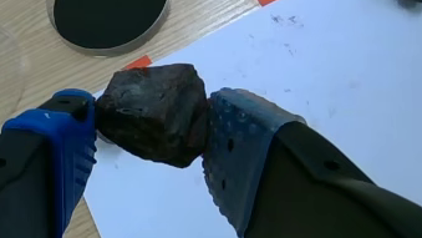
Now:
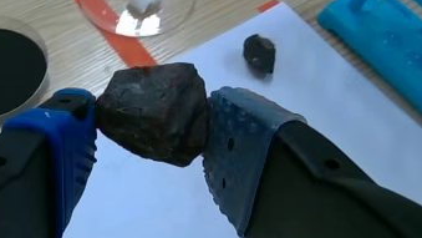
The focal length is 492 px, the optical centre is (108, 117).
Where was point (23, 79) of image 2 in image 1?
[143, 6]
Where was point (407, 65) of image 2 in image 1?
out of view
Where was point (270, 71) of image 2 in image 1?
out of view
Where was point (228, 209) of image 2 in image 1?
on the gripper
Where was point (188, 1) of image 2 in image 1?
out of view
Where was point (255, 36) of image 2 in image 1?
out of view
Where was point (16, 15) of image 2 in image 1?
out of view
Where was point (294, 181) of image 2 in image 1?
on the gripper
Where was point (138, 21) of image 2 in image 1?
out of view
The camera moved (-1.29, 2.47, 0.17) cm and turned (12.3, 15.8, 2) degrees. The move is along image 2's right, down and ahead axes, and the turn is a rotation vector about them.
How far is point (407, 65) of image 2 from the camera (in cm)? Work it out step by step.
Same point in image 1: out of view, so can't triangulate
Estimated depth ≈ 33.2 cm
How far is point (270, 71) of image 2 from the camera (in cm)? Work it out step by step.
Same point in image 1: out of view, so can't triangulate
Estimated depth ≈ 34.0 cm
